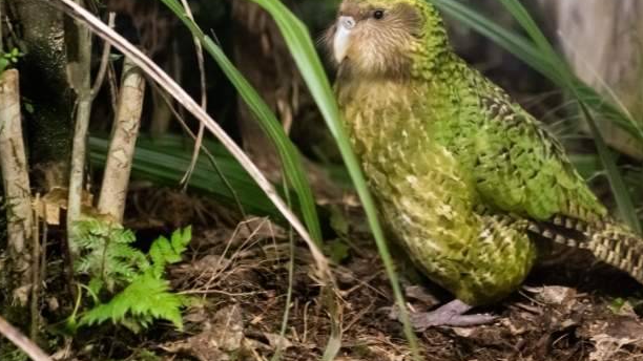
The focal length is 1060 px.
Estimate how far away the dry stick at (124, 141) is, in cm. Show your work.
Edges: (135, 68), (108, 219)
True size: about 33.6 cm
Apparent size = sqrt((135 - 108)^2 + (219 - 68)^2) = 153 px
Distance = focal length * true size / apparent size = 1060 * 33.6 / 153 = 232.8 cm
